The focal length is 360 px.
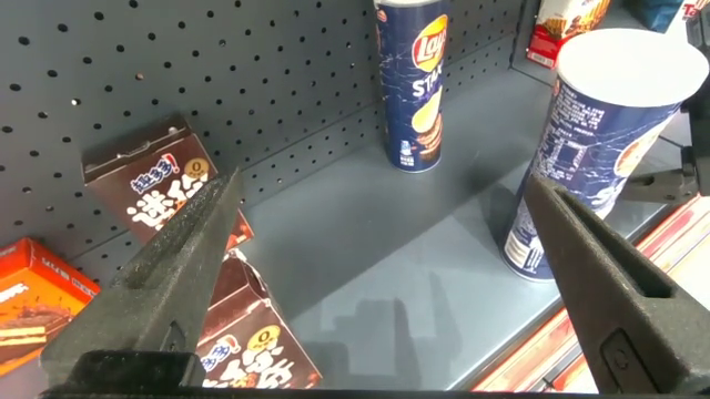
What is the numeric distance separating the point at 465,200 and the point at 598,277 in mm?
333

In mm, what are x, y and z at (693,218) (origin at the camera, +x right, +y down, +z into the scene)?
(367, 14, 393)

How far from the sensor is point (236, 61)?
0.334m

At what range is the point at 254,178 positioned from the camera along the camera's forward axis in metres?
0.424

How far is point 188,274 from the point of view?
0.086 meters

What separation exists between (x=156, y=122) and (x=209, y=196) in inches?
10.48

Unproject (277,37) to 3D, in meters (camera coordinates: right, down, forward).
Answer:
(-0.073, -0.159, 0.341)

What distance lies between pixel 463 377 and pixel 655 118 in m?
0.225

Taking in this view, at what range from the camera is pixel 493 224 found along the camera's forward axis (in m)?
0.388

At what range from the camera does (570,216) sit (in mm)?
101

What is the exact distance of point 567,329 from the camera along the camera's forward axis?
32.8 centimetres

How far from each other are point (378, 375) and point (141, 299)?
26.7 centimetres

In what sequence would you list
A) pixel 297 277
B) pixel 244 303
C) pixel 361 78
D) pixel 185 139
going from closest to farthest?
pixel 244 303 → pixel 185 139 → pixel 297 277 → pixel 361 78

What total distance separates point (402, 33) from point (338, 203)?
0.645 ft

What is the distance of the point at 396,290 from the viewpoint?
0.352 metres

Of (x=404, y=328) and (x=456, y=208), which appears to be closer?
(x=404, y=328)

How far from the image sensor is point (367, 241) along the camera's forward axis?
1.286 ft

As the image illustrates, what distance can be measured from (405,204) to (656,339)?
13.81 inches

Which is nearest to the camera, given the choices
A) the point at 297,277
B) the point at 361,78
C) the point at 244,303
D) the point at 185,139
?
the point at 244,303

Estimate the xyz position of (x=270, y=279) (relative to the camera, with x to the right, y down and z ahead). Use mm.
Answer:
(-88, 76, 375)

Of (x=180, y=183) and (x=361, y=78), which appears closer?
(x=180, y=183)

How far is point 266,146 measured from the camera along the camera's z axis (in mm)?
408
